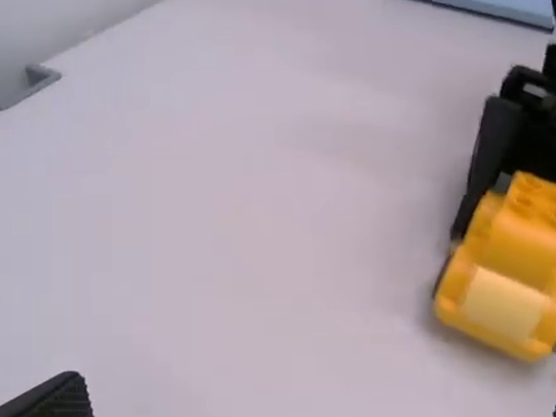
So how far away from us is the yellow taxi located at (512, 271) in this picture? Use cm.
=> I'd say 20.6 cm.
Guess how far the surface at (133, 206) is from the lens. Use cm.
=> Close to 29.5 cm.
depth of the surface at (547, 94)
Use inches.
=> Its depth is about 10.1 in.
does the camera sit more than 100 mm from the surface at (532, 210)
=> yes
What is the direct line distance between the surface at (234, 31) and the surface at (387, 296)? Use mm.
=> They're about 319 mm apart.
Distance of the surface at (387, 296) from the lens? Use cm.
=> Its depth is about 24.7 cm.
